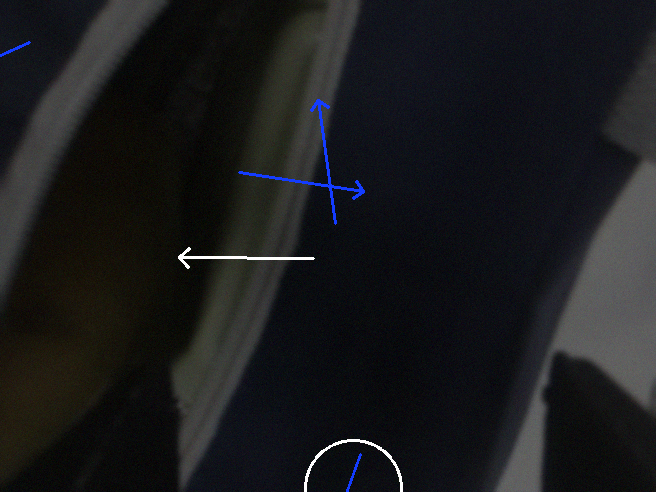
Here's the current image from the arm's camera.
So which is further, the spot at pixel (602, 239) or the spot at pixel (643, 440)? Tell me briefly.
The spot at pixel (602, 239), I'd say.
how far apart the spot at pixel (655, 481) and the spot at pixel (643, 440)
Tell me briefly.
Just about 0.008 m.
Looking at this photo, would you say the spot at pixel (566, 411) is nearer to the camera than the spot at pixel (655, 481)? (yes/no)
no
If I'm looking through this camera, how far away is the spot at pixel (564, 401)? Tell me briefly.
About 0.107 m.
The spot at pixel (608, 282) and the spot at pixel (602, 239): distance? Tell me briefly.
Roughly 0.016 m.
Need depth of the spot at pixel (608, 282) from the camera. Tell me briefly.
0.324 m.
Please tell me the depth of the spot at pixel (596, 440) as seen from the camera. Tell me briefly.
Roughly 0.097 m.
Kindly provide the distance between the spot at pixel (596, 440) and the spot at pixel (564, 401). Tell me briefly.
approx 0.011 m
